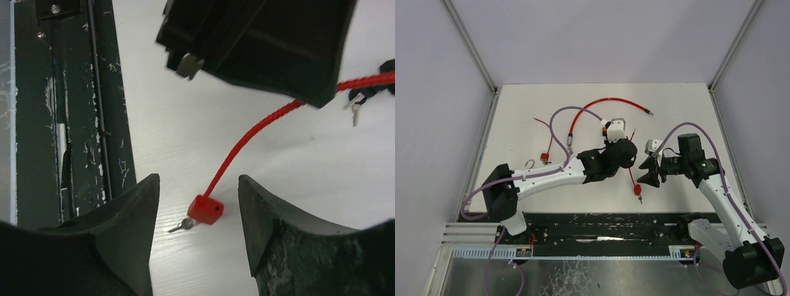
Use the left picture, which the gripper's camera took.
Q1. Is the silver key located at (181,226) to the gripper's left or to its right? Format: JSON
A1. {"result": "left"}

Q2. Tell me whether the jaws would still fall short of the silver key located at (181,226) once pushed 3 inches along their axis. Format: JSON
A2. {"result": false}

